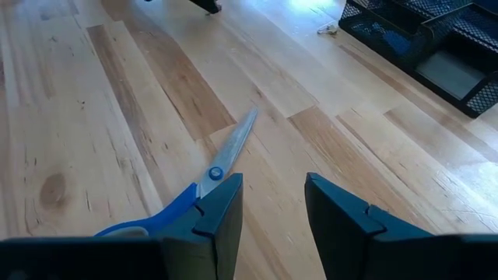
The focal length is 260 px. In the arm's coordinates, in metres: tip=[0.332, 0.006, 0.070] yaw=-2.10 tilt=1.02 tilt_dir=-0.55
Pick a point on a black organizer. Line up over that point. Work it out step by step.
Black organizer: at (457, 38)
Where the gripper would land: (265, 242)
Offset right in the image ~ 0.254 m
Offset up in the image ~ 0.253 m
Image right, in the arm's axes = (cos(yaw), sin(yaw)) = (cos(-2.10), sin(-2.10)) = (-0.505, -0.863)
Image up, in the arm's axes = (-sin(yaw), cos(yaw)) = (0.863, -0.505)
Move = offset right * image right + offset up * image up = 0.254 * (-0.505, -0.863) + 0.253 * (0.863, -0.505) = (0.090, -0.347) m
New position = tip + move = (0.332, 0.006) + (0.090, -0.347) = (0.422, -0.341) m
Distance to move = sqrt(0.090**2 + (-0.347)**2) = 0.358 m
Lined up to begin with (within 0.02 m)? 0.358 >= 0.02, so no
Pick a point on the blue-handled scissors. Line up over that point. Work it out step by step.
Blue-handled scissors: at (144, 226)
Where the gripper would land: (265, 242)
Offset right in the image ~ -0.082 m
Offset up in the image ~ 0.006 m
Image right, in the arm's axes = (cos(yaw), sin(yaw)) = (cos(-2.10), sin(-2.10)) = (-0.505, -0.863)
Image up, in the arm's axes = (-sin(yaw), cos(yaw)) = (0.863, -0.505)
Move = offset right * image right + offset up * image up = -0.082 * (-0.505, -0.863) + 0.006 * (0.863, -0.505) = (0.047, 0.068) m
New position = tip + move = (0.332, 0.006) + (0.047, 0.068) = (0.379, 0.074) m
Distance to move = sqrt(0.047**2 + 0.068**2) = 0.083 m
Lined up to begin with (within 0.02 m)? 0.083 >= 0.02, so no
